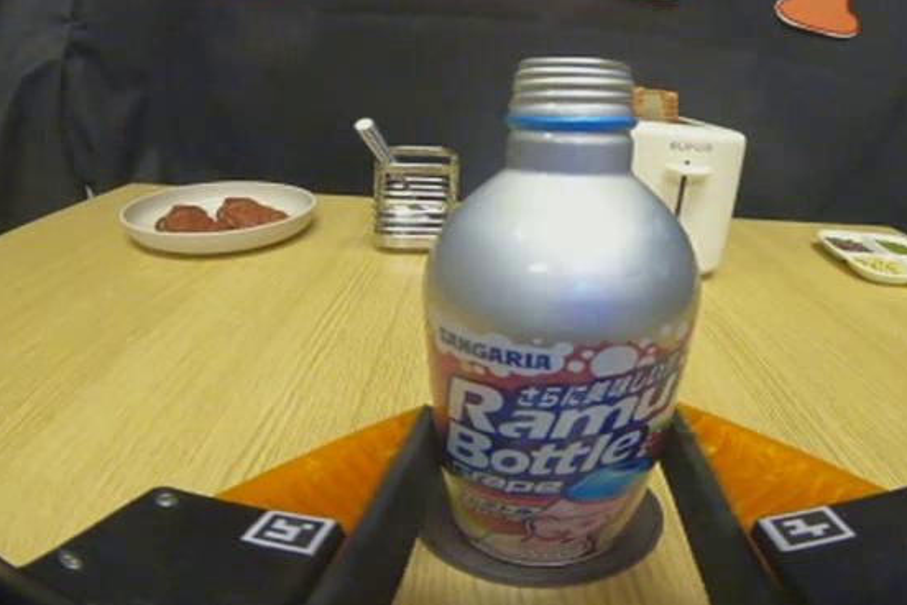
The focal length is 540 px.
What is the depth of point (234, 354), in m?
0.30
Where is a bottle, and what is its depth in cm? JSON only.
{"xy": [561, 268], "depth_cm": 10.1}
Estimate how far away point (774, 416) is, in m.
0.27
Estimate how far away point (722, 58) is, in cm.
77.7
